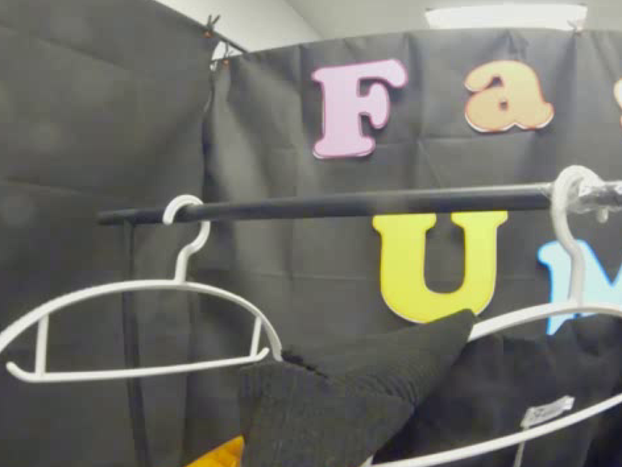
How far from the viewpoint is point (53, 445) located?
0.68 meters

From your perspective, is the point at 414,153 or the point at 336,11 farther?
the point at 336,11

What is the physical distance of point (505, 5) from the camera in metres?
2.52

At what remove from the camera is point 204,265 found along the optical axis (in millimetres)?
1173

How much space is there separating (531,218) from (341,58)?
0.80 metres

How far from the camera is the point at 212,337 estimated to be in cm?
109.0

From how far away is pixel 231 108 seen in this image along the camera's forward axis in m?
1.31

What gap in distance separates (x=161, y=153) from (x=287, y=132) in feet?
1.27

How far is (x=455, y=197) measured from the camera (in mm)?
286

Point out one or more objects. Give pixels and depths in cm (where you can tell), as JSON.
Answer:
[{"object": "black knit garment", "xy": [340, 401]}, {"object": "white hanger", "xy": [575, 306]}, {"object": "black rail", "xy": [405, 202], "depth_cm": 30.5}]

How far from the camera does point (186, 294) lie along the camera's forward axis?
1120 mm

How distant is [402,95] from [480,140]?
277 mm

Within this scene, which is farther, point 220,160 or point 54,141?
point 220,160

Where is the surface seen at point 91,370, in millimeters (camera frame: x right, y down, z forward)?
(-485, 358, 812)

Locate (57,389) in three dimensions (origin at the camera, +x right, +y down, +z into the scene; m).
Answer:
(-0.530, 0.389, 0.725)

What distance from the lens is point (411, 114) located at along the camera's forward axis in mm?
1147

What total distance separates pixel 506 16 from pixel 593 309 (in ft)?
10.58

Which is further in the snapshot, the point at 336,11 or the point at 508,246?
the point at 336,11
